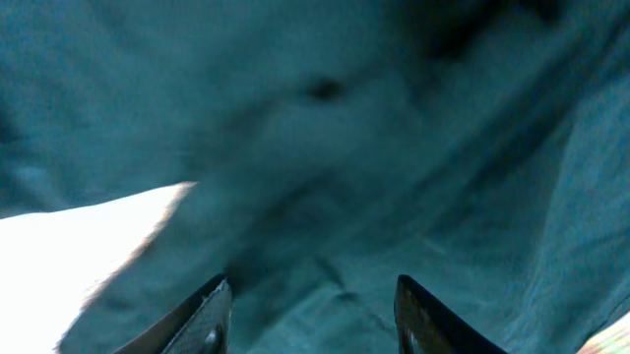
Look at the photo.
(1) Can you see if the cloth near (388, 161) is left of the fingertips?
Solution: No.
(2) gripper pushed 2.3 centimeters where it points... still short of the cloth near (388, 161)?
Solution: Yes.
(3) State the up/down offset of the cloth near (388, 161) from the gripper's pointing line in the gripper frame. [cm]
Solution: 1.7 centimeters up.
